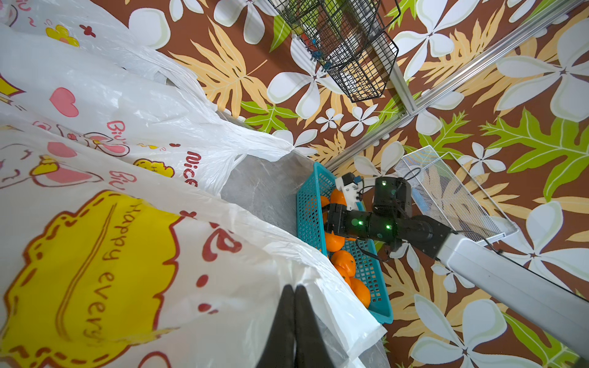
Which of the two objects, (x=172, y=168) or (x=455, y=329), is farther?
(x=455, y=329)

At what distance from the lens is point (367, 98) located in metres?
0.448

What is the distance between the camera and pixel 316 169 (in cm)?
55.7

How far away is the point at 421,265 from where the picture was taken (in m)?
0.629

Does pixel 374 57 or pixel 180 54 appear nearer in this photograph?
pixel 180 54

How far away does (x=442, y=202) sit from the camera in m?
0.629

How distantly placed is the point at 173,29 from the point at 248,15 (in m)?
0.153

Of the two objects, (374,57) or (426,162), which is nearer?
(374,57)

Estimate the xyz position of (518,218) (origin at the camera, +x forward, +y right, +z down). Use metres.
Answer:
(0.515, 0.565, 0.085)

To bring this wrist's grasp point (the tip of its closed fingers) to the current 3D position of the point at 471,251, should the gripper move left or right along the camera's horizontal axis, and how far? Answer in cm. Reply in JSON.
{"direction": "right", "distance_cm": 27.5}

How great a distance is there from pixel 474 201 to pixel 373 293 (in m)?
0.375

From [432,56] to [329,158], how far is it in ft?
1.520

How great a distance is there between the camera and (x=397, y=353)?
2.023ft

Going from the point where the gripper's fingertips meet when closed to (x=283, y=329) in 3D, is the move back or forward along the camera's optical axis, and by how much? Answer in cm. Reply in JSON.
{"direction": "back", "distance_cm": 2.7}

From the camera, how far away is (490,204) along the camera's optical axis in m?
0.556

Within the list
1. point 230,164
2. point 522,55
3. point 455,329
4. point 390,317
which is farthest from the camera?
point 522,55

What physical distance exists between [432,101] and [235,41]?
2.190ft

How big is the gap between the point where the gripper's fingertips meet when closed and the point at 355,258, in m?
0.577

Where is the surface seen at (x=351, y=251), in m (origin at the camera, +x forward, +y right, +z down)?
(0.635, 0.179, 0.200)

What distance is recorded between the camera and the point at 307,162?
2.630 feet

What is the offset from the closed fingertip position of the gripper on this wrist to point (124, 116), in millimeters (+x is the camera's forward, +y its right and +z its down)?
(171, -218, -129)

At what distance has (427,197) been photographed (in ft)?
2.022

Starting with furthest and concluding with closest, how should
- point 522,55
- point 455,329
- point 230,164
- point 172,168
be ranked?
point 522,55 > point 455,329 > point 230,164 > point 172,168

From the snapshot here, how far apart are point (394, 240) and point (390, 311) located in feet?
0.689

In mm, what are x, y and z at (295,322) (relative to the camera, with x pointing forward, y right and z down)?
(72, 1, 46)

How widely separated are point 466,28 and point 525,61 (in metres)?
0.211

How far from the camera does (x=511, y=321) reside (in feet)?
1.581
